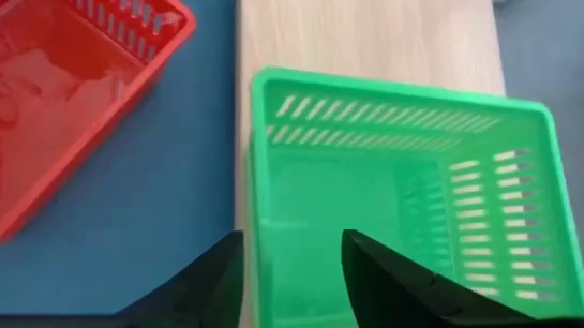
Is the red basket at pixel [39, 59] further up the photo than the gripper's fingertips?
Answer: Yes
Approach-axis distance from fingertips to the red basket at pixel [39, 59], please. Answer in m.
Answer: 0.117 meters
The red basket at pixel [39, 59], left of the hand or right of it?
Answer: Left
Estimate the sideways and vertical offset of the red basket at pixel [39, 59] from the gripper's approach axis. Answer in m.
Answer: 0.138 meters left, 0.055 meters up
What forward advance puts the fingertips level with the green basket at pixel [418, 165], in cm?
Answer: 11.1 centimeters
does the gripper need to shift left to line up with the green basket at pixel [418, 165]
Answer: No
